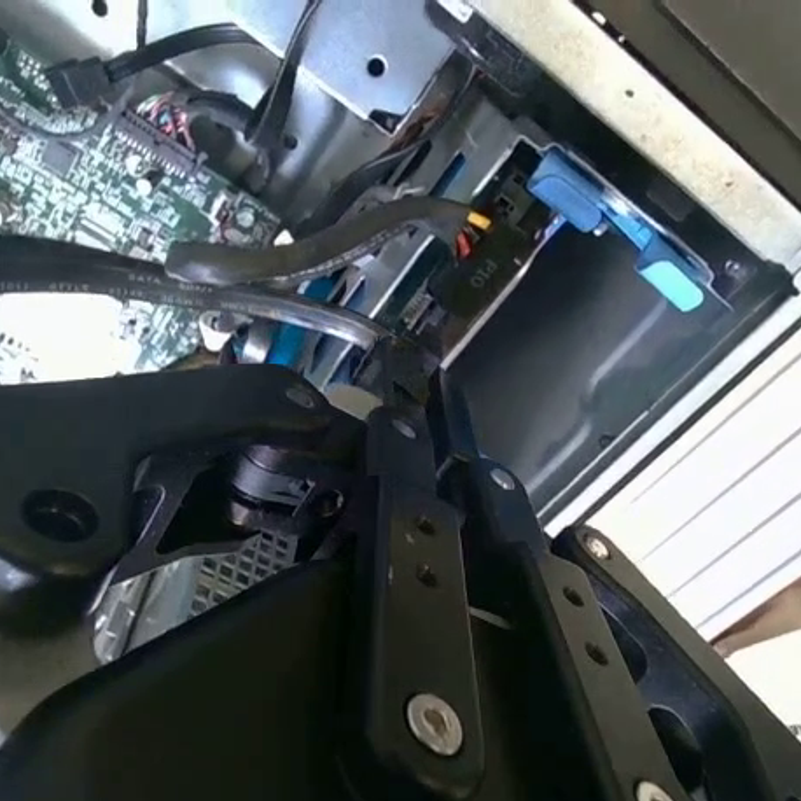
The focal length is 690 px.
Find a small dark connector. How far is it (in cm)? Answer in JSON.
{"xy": [79, 83], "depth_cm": 23.1}
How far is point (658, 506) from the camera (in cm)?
40.2
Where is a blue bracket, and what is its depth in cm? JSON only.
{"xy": [560, 182], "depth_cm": 14.2}
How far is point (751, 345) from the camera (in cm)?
15.4
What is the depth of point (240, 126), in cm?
25.8
